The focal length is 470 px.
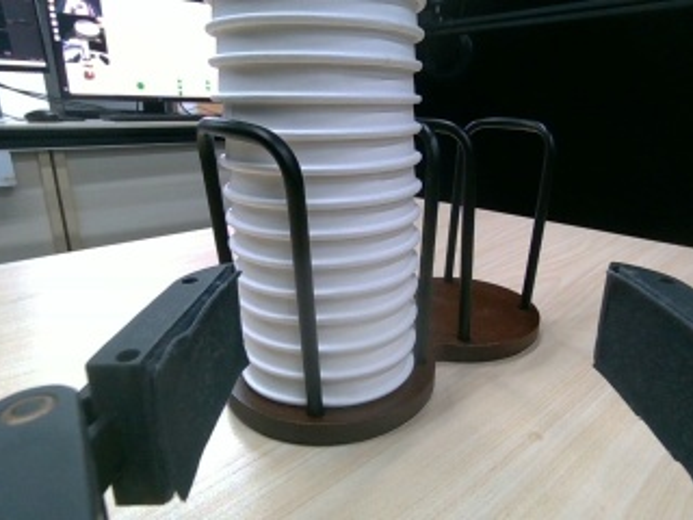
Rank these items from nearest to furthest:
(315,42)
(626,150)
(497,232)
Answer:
(315,42)
(497,232)
(626,150)

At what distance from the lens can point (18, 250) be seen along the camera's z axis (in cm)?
131.8

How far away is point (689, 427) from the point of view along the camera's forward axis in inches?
2.71

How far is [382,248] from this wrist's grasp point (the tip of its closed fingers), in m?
0.08

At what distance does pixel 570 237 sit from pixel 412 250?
15.03 inches

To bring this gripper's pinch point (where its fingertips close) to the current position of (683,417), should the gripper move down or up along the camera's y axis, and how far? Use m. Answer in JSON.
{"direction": "down", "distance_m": 0.017}

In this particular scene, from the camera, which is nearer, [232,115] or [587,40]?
[232,115]

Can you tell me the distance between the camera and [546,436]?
0.663 ft

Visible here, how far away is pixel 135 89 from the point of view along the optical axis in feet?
5.42

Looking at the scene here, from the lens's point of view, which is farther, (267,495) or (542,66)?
(542,66)

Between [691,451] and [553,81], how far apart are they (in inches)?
43.44

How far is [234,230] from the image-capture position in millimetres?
203

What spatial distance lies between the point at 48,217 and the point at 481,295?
4.531 feet

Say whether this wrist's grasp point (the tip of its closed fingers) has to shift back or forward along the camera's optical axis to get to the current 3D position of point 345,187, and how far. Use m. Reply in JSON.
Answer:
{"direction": "forward", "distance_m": 0.064}

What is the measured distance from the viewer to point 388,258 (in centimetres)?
19.3

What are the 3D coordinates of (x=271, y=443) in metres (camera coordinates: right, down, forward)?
(-0.031, 0.078, 0.202)

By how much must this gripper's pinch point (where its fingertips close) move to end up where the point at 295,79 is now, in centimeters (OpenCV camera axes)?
(-3.4, -7.0, 5.1)

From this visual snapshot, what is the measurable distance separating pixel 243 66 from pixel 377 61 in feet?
0.16

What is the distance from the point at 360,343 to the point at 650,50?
89.6cm

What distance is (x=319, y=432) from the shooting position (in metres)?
0.20

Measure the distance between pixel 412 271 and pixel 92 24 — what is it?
172.9 centimetres

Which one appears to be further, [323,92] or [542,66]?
[542,66]

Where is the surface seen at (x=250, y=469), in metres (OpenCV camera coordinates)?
(-0.038, 0.083, 0.188)

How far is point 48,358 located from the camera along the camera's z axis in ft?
0.90

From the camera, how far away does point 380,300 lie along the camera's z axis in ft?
0.65

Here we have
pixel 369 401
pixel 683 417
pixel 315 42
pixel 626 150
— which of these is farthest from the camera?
pixel 626 150

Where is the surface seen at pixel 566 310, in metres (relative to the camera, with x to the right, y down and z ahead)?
(0.158, 0.037, 0.328)
